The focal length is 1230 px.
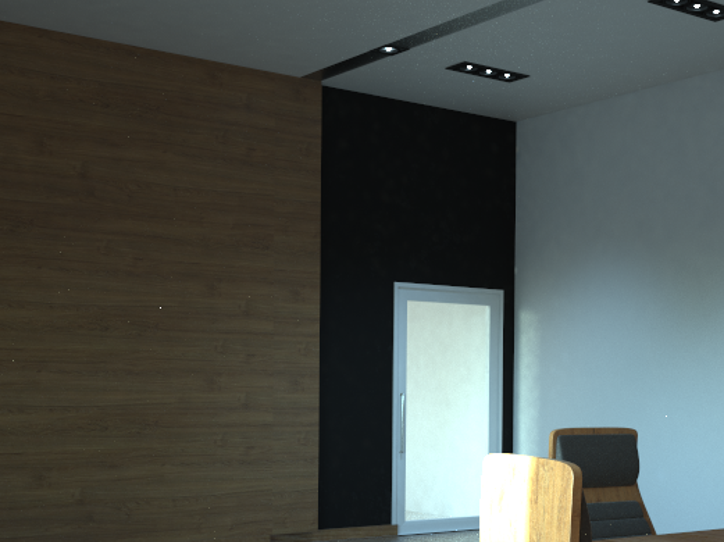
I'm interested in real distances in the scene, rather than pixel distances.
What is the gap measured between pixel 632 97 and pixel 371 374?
3143mm

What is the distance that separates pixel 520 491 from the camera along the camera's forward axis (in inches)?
90.9

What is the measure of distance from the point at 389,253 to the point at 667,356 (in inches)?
98.6

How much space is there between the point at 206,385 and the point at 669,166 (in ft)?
13.2

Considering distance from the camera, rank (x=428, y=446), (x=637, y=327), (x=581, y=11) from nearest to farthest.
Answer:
1. (x=581, y=11)
2. (x=637, y=327)
3. (x=428, y=446)

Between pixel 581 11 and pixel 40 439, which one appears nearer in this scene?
pixel 581 11

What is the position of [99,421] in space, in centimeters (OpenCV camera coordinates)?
(-187, 108, 892)

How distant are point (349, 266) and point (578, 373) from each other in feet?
7.11

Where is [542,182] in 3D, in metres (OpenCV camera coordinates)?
(1.61, -0.79, 11.04)

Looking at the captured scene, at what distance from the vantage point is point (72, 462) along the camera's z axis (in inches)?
346

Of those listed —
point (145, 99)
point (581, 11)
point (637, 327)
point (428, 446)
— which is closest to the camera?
point (581, 11)

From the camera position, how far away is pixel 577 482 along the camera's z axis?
83.4 inches

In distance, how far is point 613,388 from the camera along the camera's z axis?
33.1ft

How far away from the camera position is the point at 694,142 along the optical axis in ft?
31.4

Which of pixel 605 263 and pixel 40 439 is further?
pixel 605 263

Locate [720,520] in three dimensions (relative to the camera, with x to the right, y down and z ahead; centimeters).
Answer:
(272, 188, 903)

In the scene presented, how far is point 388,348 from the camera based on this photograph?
10.5 m

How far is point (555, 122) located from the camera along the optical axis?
11.0 metres

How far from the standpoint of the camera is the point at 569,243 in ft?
35.1

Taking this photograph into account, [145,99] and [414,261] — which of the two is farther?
[414,261]

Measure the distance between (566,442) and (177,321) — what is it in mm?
5590

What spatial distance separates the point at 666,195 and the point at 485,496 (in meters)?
7.70

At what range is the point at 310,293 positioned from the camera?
9.96 metres
